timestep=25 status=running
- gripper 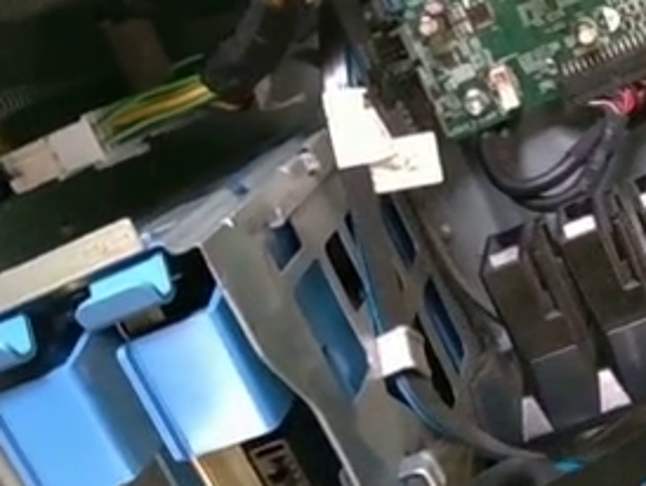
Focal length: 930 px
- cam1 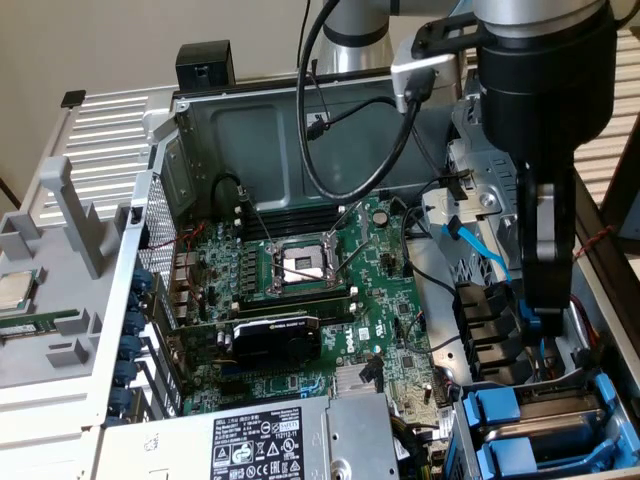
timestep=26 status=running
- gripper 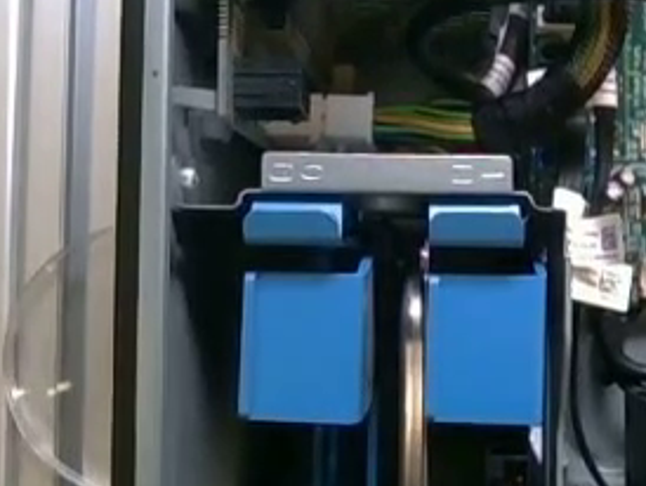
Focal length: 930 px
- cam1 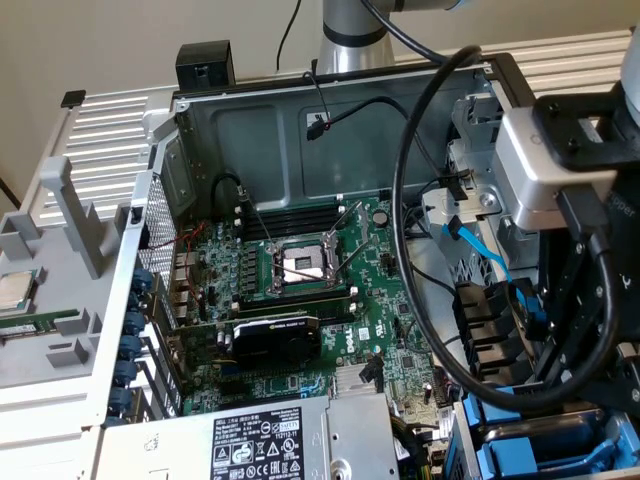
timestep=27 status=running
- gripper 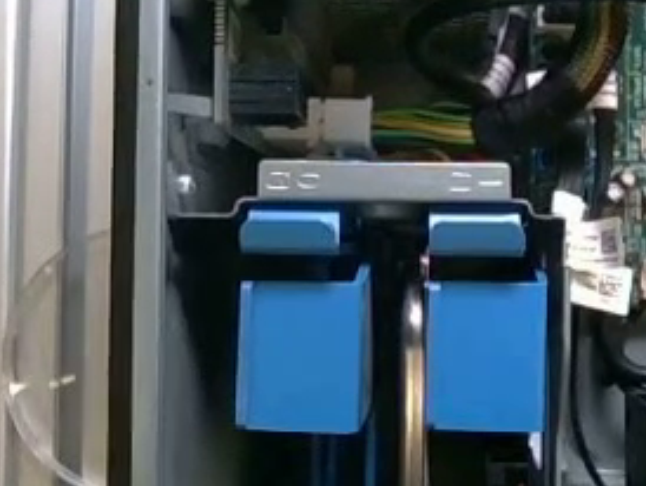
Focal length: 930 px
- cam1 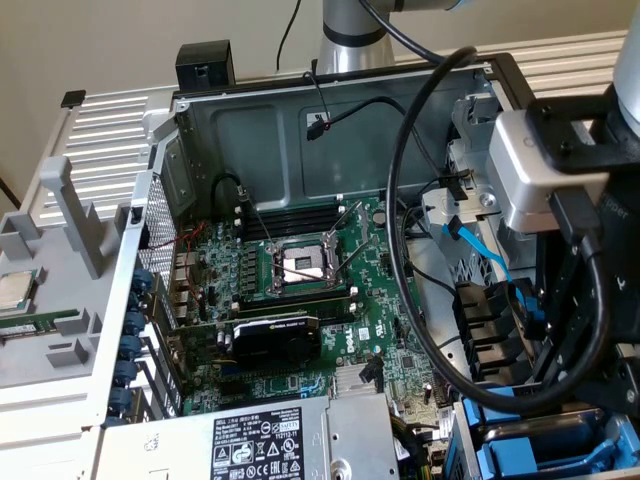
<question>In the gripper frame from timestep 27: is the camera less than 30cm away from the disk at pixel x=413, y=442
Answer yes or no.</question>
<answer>yes</answer>
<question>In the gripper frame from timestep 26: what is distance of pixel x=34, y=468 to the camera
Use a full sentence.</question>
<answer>From the lens, pixel x=34, y=468 is about 34.1cm away.</answer>
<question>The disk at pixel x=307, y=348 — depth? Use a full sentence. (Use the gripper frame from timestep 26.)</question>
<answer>The photo places the disk at pixel x=307, y=348 at a depth of 16.5cm.</answer>
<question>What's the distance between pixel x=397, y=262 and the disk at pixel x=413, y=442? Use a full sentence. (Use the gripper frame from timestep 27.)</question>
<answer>Measured point to point, pixel x=397, y=262 and the disk at pixel x=413, y=442 are 3.3cm apart.</answer>
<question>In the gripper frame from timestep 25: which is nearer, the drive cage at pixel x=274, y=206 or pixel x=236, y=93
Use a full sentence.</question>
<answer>Of the drive cage at pixel x=274, y=206 and pixel x=236, y=93, the camera is closer to the drive cage at pixel x=274, y=206.</answer>
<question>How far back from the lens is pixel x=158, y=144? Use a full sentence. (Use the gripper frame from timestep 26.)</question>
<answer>By my estimate, pixel x=158, y=144 is 15.6cm from the camera.</answer>
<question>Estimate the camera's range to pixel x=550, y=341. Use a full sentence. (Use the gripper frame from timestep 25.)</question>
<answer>From where the picture was taken, pixel x=550, y=341 is about 22.6cm away.</answer>
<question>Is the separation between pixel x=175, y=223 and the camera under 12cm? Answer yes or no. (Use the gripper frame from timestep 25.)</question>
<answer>no</answer>
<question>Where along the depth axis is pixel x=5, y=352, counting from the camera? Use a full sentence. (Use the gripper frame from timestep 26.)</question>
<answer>Pixel x=5, y=352 sits 34.3cm from the camera.</answer>
